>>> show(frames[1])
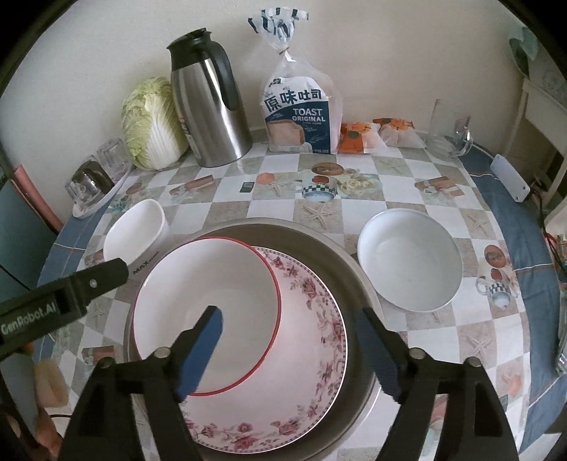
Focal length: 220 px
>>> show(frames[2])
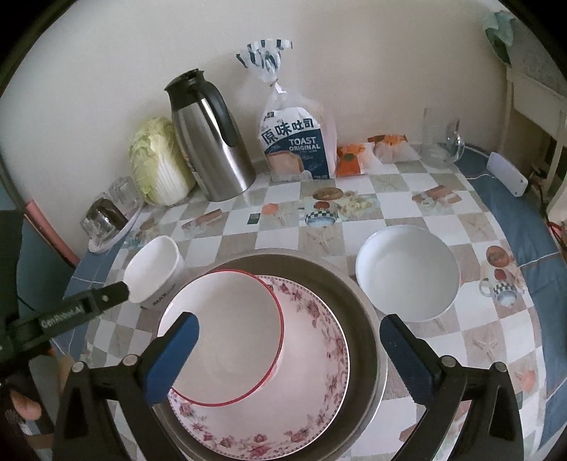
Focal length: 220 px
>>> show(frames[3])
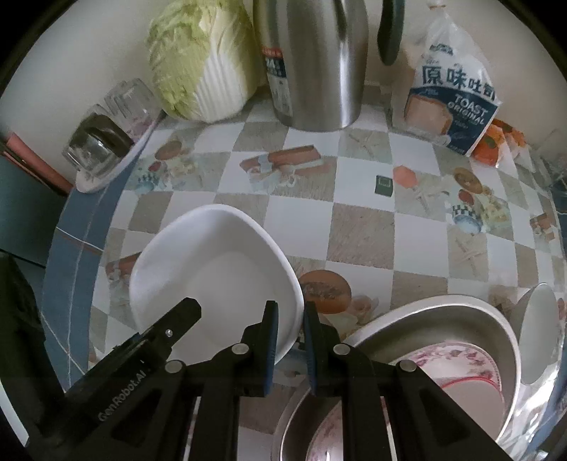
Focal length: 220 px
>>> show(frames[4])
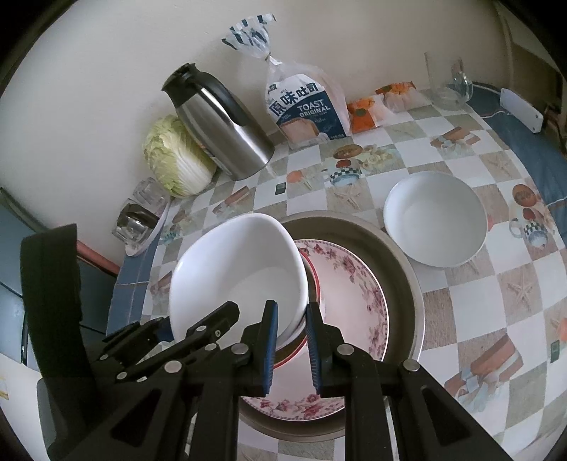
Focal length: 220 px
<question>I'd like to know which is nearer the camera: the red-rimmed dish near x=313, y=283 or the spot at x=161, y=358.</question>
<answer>spot at x=161, y=358</answer>
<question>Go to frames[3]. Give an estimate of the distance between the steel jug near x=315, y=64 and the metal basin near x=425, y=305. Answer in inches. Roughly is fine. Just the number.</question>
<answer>9</answer>
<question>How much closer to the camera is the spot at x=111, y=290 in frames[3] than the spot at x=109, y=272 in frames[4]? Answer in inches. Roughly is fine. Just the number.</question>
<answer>39</answer>
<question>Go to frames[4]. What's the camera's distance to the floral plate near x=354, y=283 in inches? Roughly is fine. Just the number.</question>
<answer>8</answer>
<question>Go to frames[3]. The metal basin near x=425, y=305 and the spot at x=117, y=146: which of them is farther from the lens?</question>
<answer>spot at x=117, y=146</answer>
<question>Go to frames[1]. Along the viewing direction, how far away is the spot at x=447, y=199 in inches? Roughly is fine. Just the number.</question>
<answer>11</answer>
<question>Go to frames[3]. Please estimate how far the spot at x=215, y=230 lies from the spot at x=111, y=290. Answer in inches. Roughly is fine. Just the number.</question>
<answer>9</answer>
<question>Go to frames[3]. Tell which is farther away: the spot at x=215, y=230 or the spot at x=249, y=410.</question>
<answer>spot at x=249, y=410</answer>
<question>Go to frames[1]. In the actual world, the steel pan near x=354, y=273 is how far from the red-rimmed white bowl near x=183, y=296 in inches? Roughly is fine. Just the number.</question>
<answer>6</answer>
